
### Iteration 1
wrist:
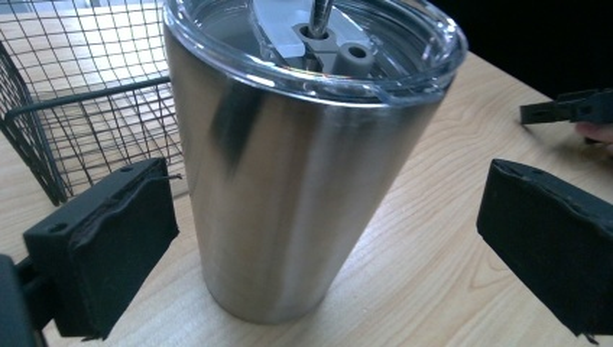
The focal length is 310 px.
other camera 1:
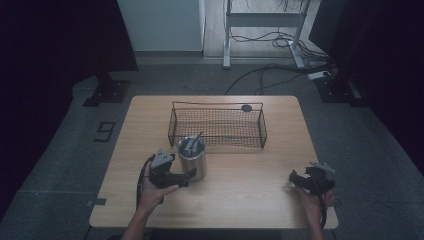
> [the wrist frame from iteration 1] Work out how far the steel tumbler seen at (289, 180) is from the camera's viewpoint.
approx. 95 mm
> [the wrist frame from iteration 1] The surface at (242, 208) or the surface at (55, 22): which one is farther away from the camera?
the surface at (55, 22)

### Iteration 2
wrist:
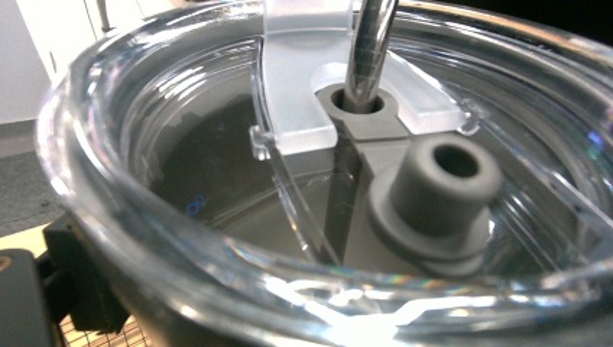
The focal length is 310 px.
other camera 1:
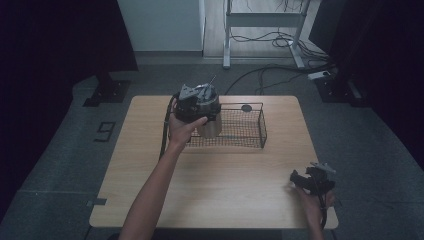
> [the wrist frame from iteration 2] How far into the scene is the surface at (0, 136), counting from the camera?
approx. 1382 mm
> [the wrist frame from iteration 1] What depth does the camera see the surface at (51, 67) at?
approx. 307 mm
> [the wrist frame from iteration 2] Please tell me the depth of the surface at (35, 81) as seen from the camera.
approx. 1333 mm
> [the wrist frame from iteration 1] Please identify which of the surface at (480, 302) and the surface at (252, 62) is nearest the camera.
the surface at (252, 62)
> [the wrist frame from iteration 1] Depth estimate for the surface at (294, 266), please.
approx. 137 mm
